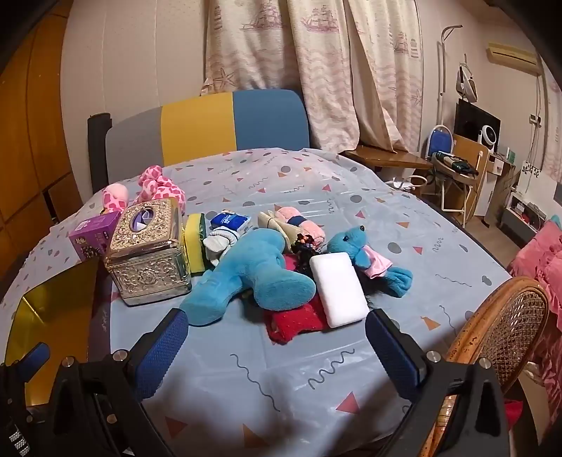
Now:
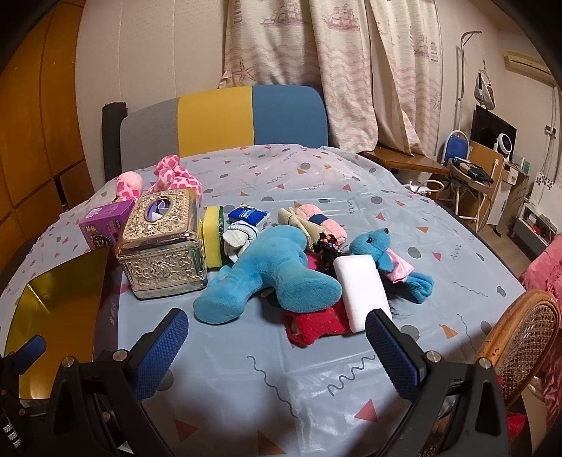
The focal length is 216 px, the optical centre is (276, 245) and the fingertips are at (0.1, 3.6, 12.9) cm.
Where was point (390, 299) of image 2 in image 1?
[368, 294]
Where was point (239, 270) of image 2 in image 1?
[219, 273]
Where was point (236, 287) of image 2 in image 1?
[216, 289]
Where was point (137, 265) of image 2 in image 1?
[124, 273]
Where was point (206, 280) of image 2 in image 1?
[190, 284]
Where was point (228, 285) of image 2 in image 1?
[209, 288]
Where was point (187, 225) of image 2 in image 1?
[170, 233]
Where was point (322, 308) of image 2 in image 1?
[297, 305]
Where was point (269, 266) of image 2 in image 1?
[246, 268]
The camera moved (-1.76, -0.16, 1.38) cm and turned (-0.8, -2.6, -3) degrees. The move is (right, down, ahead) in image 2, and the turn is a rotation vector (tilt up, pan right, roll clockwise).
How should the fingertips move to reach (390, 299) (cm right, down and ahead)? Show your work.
Match in image 1: (368, 294)
Lens distortion: too large to triangulate
Depth by eye: about 27.4 cm
Right of the camera: about 16.5 cm
Down from the camera: about 7.8 cm
From the fingertips = (right, down, depth) - fingertips = (16.5, 7.8, 27.4) - (0.1, 3.6, 12.9) = (16.4, 4.2, 14.5) cm
Between the fingers? no
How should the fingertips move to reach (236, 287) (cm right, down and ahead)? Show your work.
Match in image 1: (216, 289)
Lens distortion: too large to triangulate
Depth by eye: about 24.5 cm
Right of the camera = (x - centre x) * depth / focal length = (236 - 276) * 24.5 / 216 = -4.5 cm
Down from the camera = (y - centre y) * depth / focal length = (287 - 245) * 24.5 / 216 = 4.8 cm
From the fingertips = (right, down, depth) - fingertips = (-4.5, 4.8, 24.5) - (0.1, 3.6, 12.9) = (-4.6, 1.2, 11.6) cm
Between the fingers? no
